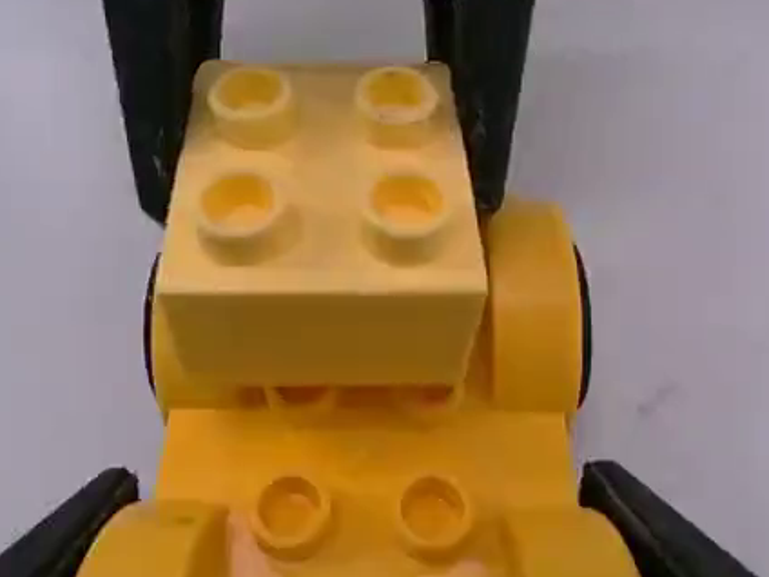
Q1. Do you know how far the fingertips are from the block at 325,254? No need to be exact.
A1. 0.04 meters

